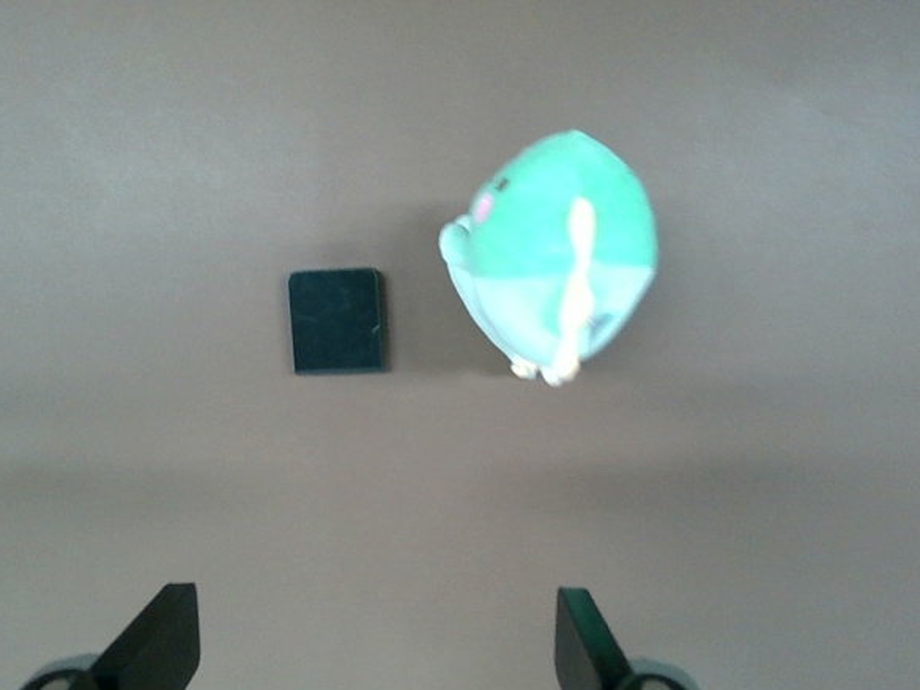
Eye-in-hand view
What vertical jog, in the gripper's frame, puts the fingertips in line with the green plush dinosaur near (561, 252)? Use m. Up 0.107 m.
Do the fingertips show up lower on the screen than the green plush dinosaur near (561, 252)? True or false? True.
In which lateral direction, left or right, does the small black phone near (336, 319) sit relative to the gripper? Left.
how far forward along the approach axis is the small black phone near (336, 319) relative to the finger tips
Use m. Approx. 0.328 m.
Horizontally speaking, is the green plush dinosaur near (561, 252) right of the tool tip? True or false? True.
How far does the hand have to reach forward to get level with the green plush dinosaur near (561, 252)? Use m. Approx. 0.159 m.
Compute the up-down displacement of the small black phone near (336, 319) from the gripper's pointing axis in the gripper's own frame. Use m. Up 0.071 m.
